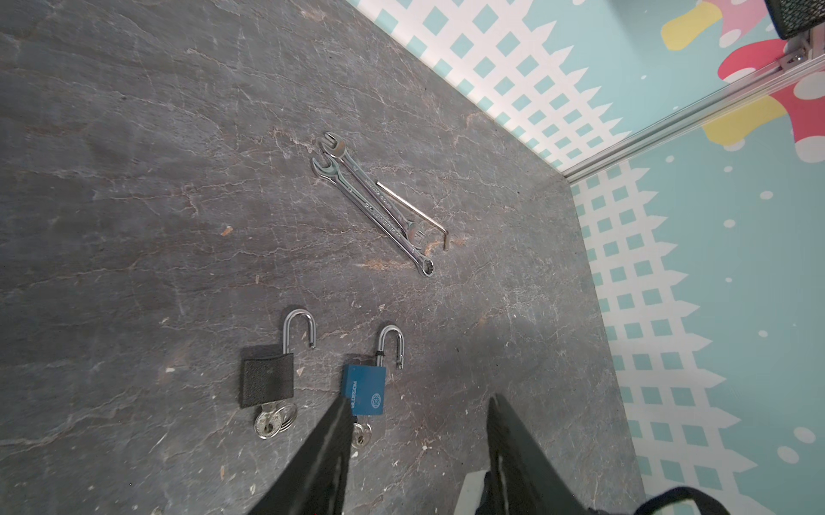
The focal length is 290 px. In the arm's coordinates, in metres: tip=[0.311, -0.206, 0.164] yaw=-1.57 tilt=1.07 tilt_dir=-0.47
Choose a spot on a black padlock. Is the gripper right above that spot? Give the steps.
Black padlock: pixel (267, 377)
Spot straight below the gripper: (278, 403)
Gap right in the image ≈ -0.009 m
Gap up in the image ≈ 0.015 m
Image right, in the arm's axes = (cos(yaw), sin(yaw)) = (cos(-1.57), sin(-1.57)) = (0.001, -1.000)
Image up, in the arm's axes = (-sin(yaw), cos(yaw)) = (1.000, 0.001)
Move = gap right * image right + gap up * image up = -0.009 * (0.001, -1.000) + 0.015 * (1.000, 0.001) = (0.015, 0.009) m
New position = tip + move = (0.311, -0.206) + (0.015, 0.009) = (0.326, -0.197) m
Distance to move = sqrt(0.015^2 + 0.009^2) = 0.017 m
Lined up (within 0.02 m)? 0.017 < 0.02, so yes
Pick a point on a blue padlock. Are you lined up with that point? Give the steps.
Blue padlock: pixel (363, 389)
Spot straight below the gripper: (278, 403)
Gap right in the image ≈ 0.064 m
Gap up in the image ≈ 0.008 m
Image right, in the arm's axes = (cos(yaw), sin(yaw)) = (cos(-1.57), sin(-1.57)) = (0.001, -1.000)
Image up, in the arm's axes = (-sin(yaw), cos(yaw)) = (1.000, 0.001)
Move = gap right * image right + gap up * image up = 0.064 * (0.001, -1.000) + 0.008 * (1.000, 0.001) = (0.008, -0.064) m
New position = tip + move = (0.311, -0.206) + (0.008, -0.064) = (0.319, -0.270) m
Distance to move = sqrt(0.008^2 + (-0.064)^2) = 0.064 m
Lined up (within 0.02 m)? 0.064 >= 0.02, so no
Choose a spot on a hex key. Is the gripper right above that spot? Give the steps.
Hex key: pixel (412, 207)
Spot straight below the gripper: (278, 403)
Gap right in the image ≈ 0.119 m
Gap up in the image ≈ 0.194 m
Image right, in the arm's axes = (cos(yaw), sin(yaw)) = (cos(-1.57), sin(-1.57)) = (0.001, -1.000)
Image up, in the arm's axes = (-sin(yaw), cos(yaw)) = (1.000, 0.001)
Move = gap right * image right + gap up * image up = 0.119 * (0.001, -1.000) + 0.194 * (1.000, 0.001) = (0.194, -0.119) m
New position = tip + move = (0.311, -0.206) + (0.194, -0.119) = (0.505, -0.325) m
Distance to move = sqrt(0.194^2 + (-0.119)^2) = 0.228 m
Lined up (within 0.02 m)? 0.228 >= 0.02, so no
